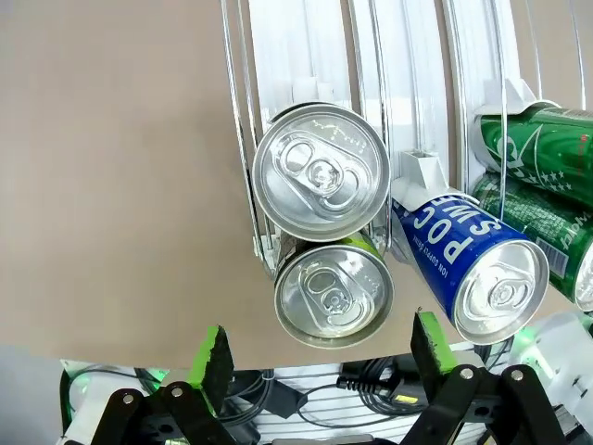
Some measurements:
the lid at (334,292) width across: 51 mm
the can at (321,171) width estimate: 51 mm
the lid at (334,292) distance to camera: 138 mm
the can at (321,171)–the lid at (334,292) distance: 51 mm
depth reading for the can at (321,171): 121 mm
